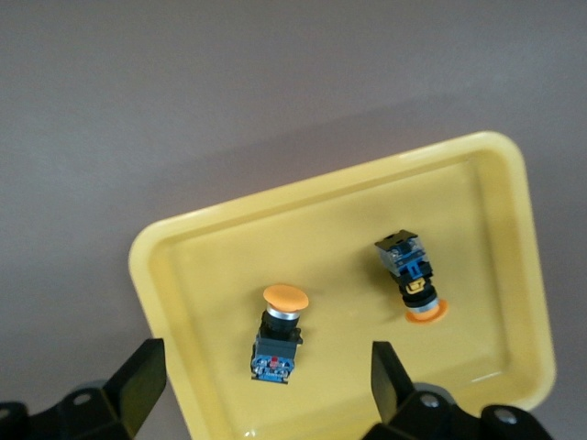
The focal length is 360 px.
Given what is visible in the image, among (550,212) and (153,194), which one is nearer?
(153,194)

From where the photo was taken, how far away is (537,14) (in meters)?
0.31

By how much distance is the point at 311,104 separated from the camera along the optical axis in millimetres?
300

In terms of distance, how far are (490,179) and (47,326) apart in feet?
1.34

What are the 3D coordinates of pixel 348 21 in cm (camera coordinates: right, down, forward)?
(4.4, -16.7, 29.4)

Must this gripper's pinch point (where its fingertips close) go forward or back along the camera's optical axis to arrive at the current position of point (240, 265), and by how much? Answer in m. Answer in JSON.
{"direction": "forward", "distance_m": 0.149}

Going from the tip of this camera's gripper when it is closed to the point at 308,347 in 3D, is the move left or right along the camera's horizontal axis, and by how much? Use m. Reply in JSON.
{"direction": "right", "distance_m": 0.023}

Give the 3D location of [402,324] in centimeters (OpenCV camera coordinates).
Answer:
(10.1, 9.8, 33.5)

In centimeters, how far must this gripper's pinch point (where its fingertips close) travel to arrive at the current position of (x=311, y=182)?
14.7

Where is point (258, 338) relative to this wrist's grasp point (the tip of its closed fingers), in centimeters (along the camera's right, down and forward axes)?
(-2.1, 4.0, 13.8)

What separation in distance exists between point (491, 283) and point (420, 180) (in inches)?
4.90

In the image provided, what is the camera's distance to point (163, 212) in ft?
0.99

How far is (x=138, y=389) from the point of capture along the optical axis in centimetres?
12.3

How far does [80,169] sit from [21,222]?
0.07m

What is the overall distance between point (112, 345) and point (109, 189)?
5.46 inches

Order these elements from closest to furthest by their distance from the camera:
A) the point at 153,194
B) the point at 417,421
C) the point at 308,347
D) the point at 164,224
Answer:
1. the point at 417,421
2. the point at 164,224
3. the point at 153,194
4. the point at 308,347

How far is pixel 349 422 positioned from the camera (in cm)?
34.5

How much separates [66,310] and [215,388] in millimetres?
148

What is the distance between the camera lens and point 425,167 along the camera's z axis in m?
0.30

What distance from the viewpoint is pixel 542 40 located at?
1.017 ft

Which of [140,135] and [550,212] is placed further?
[550,212]

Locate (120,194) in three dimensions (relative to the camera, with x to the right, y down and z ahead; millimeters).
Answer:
(-147, -22, 297)

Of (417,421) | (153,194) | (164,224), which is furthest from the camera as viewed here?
(153,194)

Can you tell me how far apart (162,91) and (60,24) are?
90mm

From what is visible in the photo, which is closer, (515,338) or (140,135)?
(140,135)

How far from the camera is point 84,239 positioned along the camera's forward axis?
29.9 cm

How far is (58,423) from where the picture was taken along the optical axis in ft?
0.32
